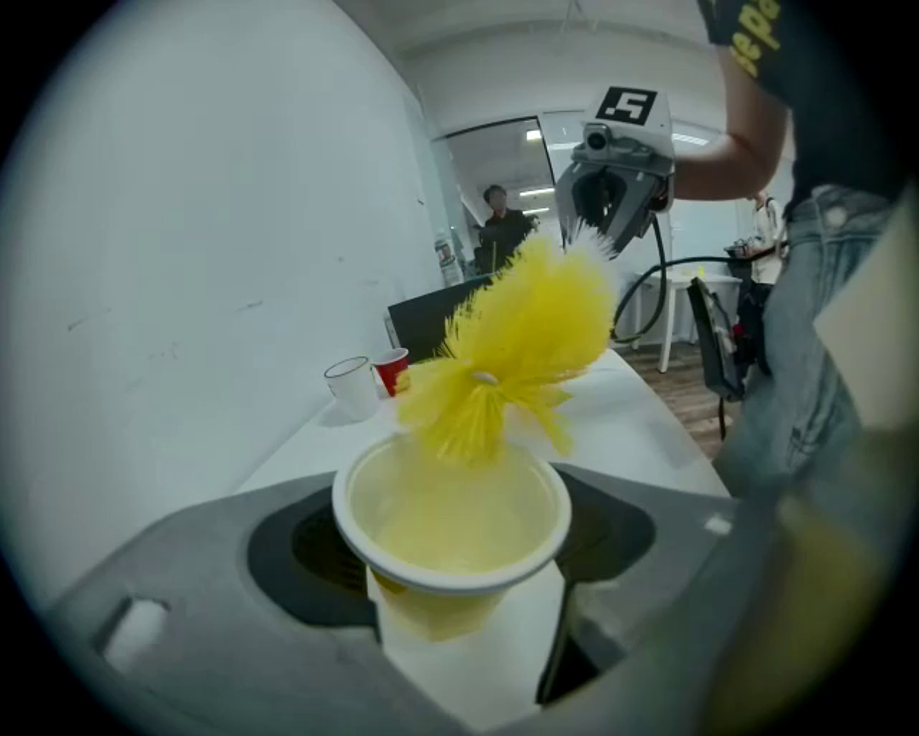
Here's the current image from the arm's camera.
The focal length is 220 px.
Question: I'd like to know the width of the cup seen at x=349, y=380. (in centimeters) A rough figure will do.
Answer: 7

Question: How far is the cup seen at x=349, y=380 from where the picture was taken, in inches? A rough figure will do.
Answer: 12

